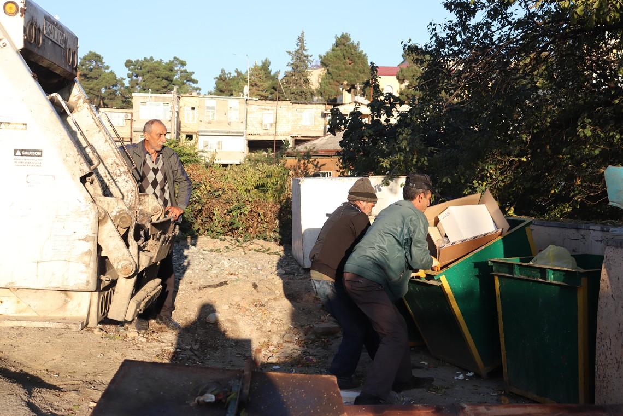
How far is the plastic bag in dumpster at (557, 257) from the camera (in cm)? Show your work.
Edge pixels: (530, 262), (577, 267)
Physical size ≈ 35.0 cm
Apparent size = sqrt((577 - 530)^2 + (267 - 262)^2) = 47 px
Focal length ≈ 610 px
Distance = focal length * physical size / apparent size = 610 * 35.0 / 47 = 454.3 cm
